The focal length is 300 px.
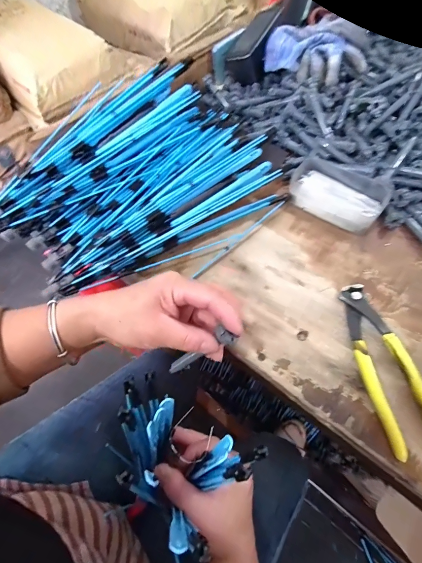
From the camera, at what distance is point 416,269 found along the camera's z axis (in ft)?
1.172

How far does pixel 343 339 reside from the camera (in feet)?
1.031

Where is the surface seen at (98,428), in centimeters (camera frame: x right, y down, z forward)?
(-15.1, 19.7, 39.9)

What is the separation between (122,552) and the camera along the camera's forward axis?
0.308 m

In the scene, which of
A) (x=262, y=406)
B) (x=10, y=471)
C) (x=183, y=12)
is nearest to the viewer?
(x=10, y=471)

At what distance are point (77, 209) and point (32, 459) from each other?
1.049ft

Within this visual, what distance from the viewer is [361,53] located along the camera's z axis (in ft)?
1.524

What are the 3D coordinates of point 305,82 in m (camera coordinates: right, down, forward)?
(0.145, -0.304, 0.457)

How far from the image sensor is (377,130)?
18.44 inches

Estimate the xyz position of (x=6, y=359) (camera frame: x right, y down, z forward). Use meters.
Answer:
(-0.164, 0.063, 0.240)

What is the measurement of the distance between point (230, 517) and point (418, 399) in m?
0.203

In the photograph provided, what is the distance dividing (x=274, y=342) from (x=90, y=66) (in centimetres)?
155.6

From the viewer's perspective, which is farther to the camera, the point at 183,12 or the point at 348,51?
the point at 183,12

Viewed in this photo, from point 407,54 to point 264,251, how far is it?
0.449 metres

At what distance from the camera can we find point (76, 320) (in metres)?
0.246

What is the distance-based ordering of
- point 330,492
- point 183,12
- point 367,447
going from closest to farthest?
point 367,447 < point 330,492 < point 183,12

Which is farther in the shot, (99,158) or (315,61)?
(315,61)

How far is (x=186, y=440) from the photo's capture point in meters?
0.289

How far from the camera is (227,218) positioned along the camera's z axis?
1.235ft

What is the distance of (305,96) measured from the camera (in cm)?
44.8

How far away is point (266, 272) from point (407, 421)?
0.658 feet

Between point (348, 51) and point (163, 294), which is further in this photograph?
point (348, 51)

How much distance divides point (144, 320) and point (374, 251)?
300mm
